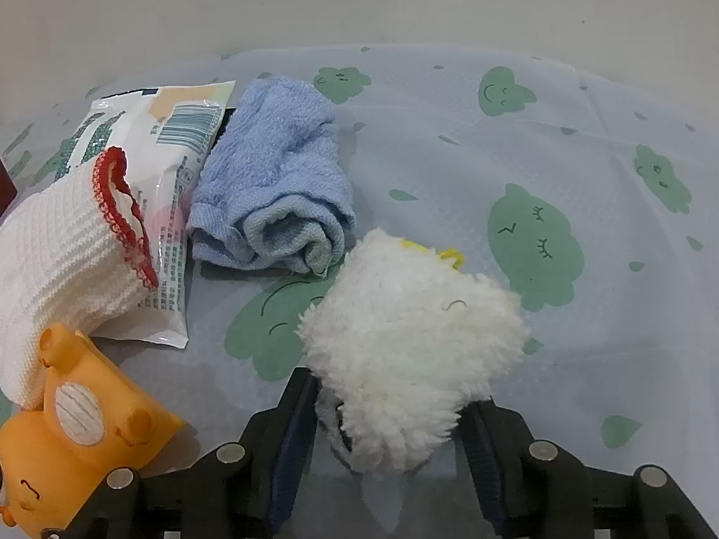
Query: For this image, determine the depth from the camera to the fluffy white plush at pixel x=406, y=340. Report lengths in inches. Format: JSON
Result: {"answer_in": 3.8}
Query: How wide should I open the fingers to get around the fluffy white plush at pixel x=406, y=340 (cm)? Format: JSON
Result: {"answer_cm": 4.8}
